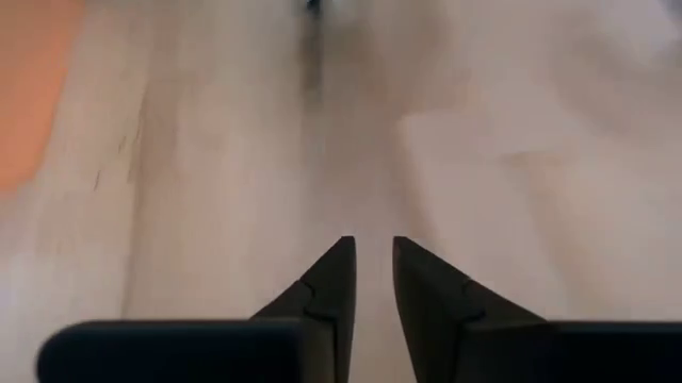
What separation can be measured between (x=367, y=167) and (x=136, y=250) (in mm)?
114

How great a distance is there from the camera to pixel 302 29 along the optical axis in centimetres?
22.2

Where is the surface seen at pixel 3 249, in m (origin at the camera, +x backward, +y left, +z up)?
(-0.158, 0.157, -0.025)

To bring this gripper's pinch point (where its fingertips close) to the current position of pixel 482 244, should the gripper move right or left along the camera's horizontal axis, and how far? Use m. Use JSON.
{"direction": "right", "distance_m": 0.051}

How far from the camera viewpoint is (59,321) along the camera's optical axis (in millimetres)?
142

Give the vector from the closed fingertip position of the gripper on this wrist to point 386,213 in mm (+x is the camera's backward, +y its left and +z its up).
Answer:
(-50, -9, 11)

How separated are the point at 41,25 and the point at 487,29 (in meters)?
0.296

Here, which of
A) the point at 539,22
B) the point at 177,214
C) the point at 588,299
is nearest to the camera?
the point at 588,299

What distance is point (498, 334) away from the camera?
4.6cm

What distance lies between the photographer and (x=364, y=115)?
0.187 metres

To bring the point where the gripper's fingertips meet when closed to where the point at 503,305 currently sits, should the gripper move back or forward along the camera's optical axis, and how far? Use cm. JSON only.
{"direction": "back", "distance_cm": 4.7}

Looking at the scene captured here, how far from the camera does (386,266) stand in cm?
14.8

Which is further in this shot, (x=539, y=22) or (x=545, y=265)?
(x=539, y=22)

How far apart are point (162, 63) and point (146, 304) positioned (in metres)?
0.148

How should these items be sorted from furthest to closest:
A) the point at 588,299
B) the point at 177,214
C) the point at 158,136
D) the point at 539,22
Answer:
the point at 539,22
the point at 158,136
the point at 177,214
the point at 588,299

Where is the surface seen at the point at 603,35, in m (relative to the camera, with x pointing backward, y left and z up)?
(-0.211, -0.160, 0.099)

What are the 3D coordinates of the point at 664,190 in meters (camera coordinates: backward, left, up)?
(-0.161, -0.151, 0.002)

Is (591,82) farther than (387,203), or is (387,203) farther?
(591,82)

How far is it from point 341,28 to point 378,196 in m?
0.124

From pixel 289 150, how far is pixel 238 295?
75 mm

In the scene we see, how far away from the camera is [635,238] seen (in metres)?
0.150

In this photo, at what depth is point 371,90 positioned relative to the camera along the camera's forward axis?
19.5 centimetres

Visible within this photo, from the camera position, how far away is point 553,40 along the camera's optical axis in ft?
0.688

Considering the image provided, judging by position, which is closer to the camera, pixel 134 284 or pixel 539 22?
pixel 134 284

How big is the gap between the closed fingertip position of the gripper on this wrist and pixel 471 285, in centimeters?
4.2

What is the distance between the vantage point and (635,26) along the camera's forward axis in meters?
0.213

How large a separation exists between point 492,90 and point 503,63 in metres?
0.024
